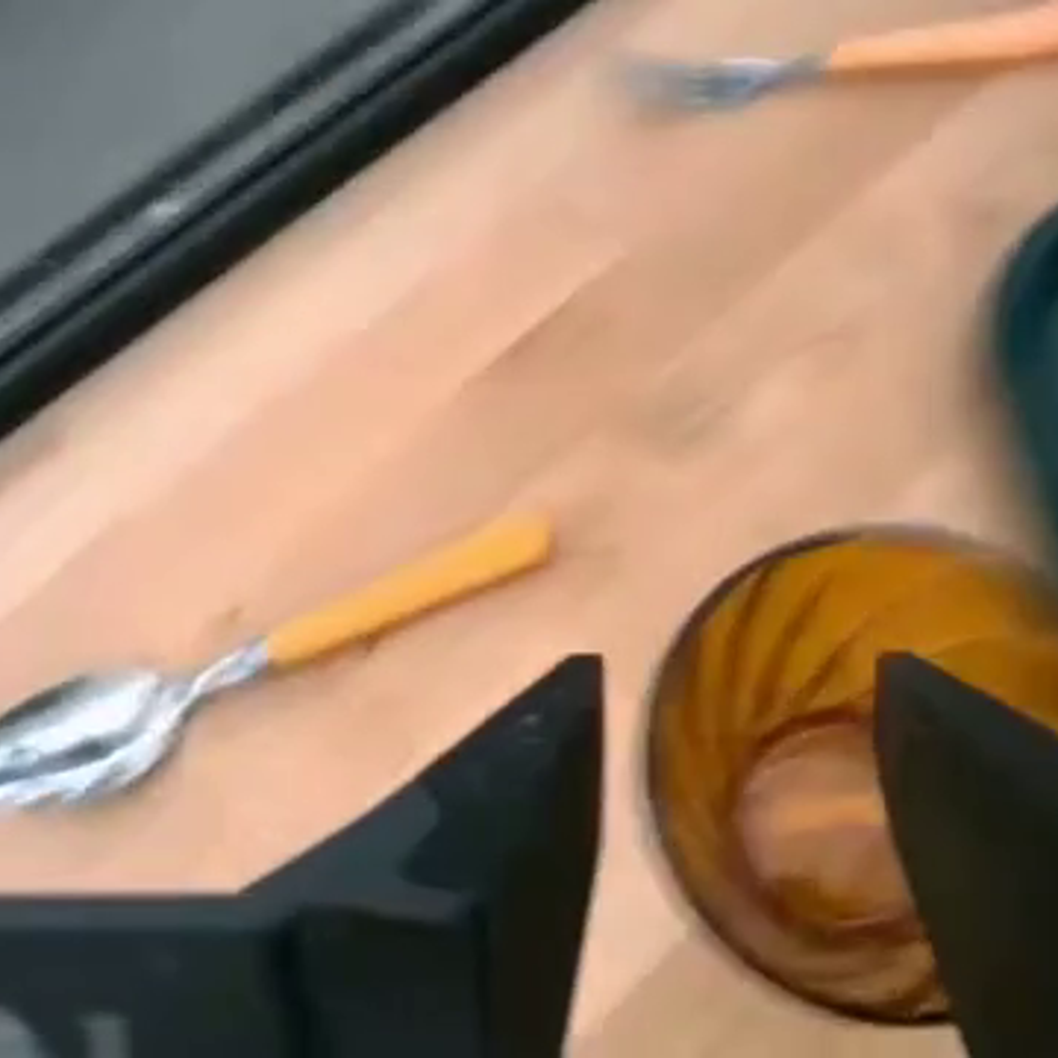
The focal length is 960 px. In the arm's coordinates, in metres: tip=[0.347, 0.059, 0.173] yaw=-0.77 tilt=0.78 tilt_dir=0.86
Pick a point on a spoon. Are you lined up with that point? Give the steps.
Spoon: at (254, 653)
Going straight down, the gripper lands at: (736, 820)
Error right in the picture ≈ -0.159 m
Error up in the picture ≈ 0.070 m
Picture right, in the arm's axes = (cos(yaw), sin(yaw)) = (cos(-0.77), sin(-0.77)) = (0.718, -0.696)
Picture up, in the arm's axes = (-sin(yaw), cos(yaw)) = (0.696, 0.718)
Move = error right × picture right + error up × picture up = -0.159 × (0.718, -0.696) + 0.070 × (0.696, 0.718) = (-0.065, 0.161) m
Goal = tip + move = (0.347, 0.059) + (-0.065, 0.161) = (0.282, 0.220) m
Length of the move = √((-0.065)² + 0.161²) = 0.174 m
Lined up (within 0.02 m)? 0.174 ≥ 0.02, so no
